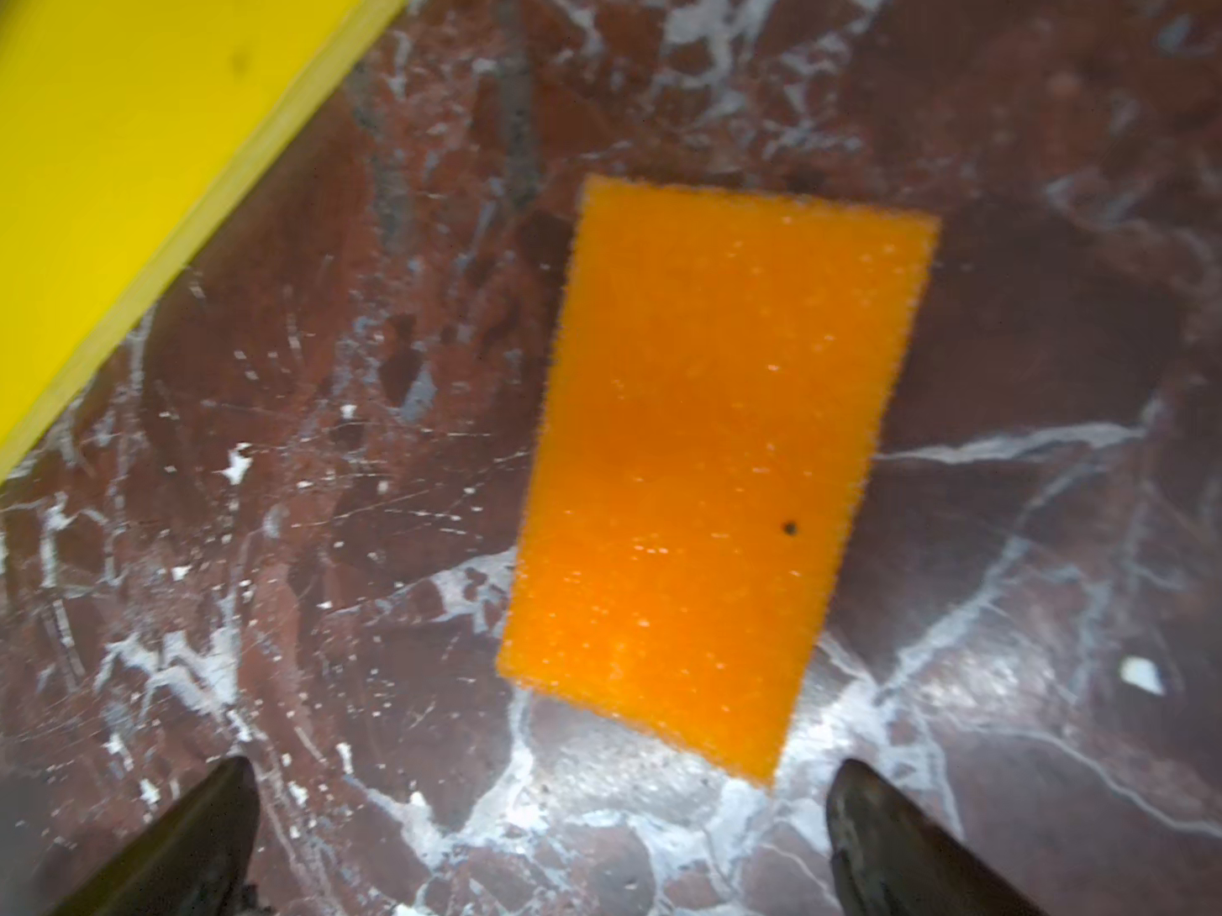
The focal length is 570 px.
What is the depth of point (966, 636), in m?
0.12
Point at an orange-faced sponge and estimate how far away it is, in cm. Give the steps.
Position in the image: (738, 310)
Opposite edges: (543, 421), (858, 503)
Size in the image = sqrt((858 - 543)^2 + (503 - 421)^2) = 325 px
Real size ≈ 6.8 cm
Depth = focal length * real size / size in the image = 570 * 6.8 / 325 = 11.9 cm
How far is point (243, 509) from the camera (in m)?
0.20
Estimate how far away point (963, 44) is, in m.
0.11
